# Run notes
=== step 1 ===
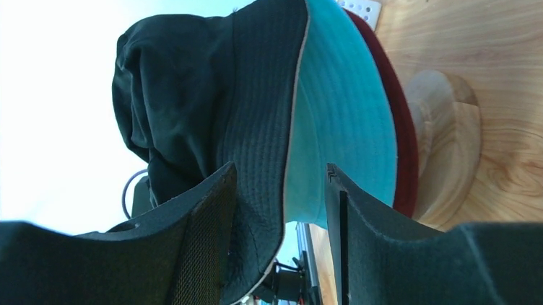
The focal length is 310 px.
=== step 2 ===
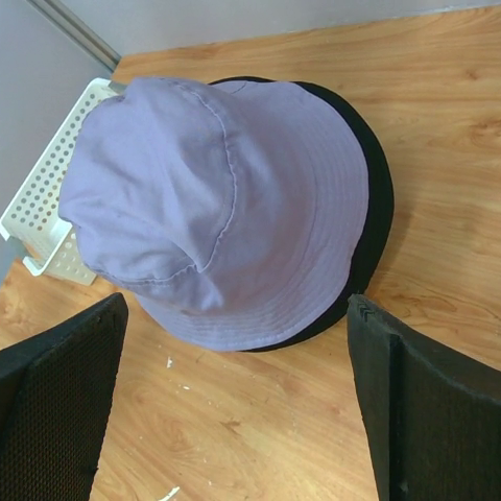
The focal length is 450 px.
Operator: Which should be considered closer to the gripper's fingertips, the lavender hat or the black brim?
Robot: lavender hat
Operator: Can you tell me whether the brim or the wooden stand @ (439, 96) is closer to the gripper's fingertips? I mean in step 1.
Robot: brim
